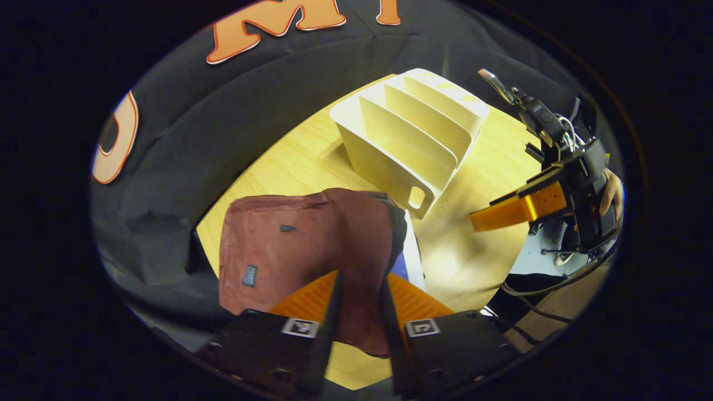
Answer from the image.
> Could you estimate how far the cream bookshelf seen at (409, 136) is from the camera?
Approximately 0.306 m
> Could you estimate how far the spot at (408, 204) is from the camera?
Approximately 0.354 m
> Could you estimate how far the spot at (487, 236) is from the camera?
Approximately 0.318 m
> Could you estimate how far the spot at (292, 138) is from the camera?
Approximately 0.531 m
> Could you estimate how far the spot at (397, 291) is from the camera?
Approximately 0.104 m
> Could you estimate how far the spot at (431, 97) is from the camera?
Approximately 0.341 m
